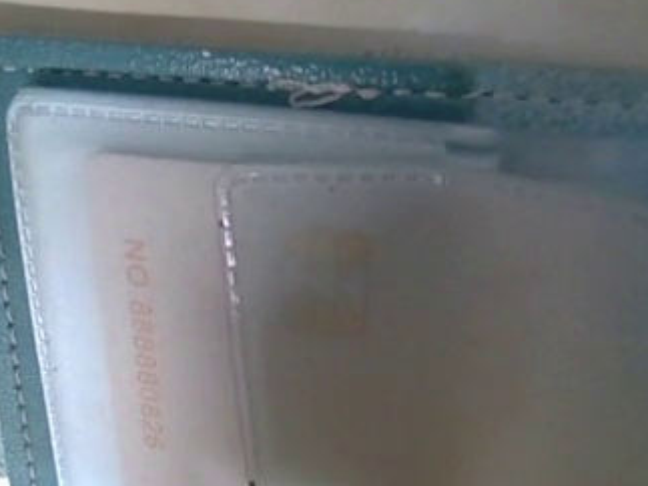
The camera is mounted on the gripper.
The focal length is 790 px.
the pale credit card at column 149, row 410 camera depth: 9.6 centimetres.
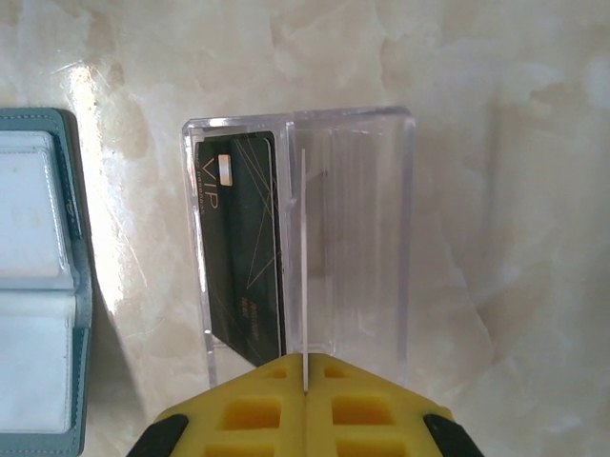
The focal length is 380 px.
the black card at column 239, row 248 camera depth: 13.2 centimetres.
